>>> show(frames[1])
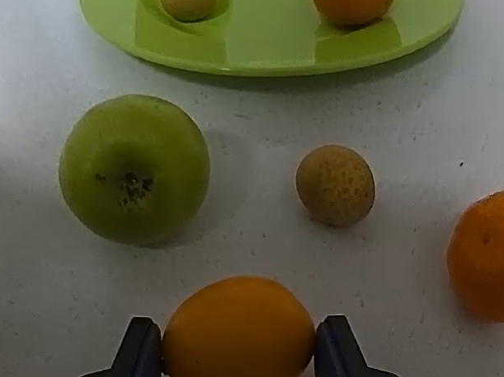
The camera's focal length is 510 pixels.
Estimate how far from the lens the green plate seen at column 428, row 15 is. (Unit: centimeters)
About 23.3 centimetres
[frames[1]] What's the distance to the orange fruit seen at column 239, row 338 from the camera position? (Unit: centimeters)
About 11.2 centimetres
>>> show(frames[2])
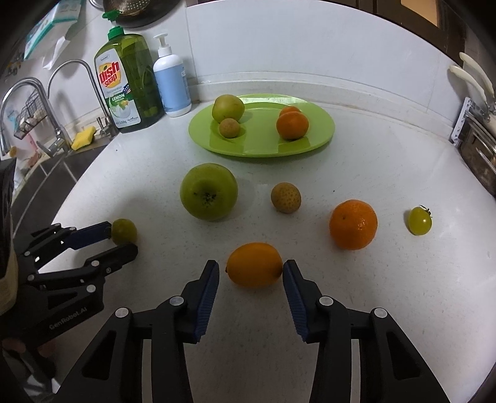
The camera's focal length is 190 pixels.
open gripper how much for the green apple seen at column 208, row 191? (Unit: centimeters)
About 4.8 centimetres
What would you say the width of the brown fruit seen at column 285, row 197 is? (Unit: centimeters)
About 2.7 centimetres
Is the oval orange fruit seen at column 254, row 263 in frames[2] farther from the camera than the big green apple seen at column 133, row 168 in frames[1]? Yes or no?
No
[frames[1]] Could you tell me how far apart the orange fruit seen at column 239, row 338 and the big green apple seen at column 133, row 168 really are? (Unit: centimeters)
About 6.5 centimetres
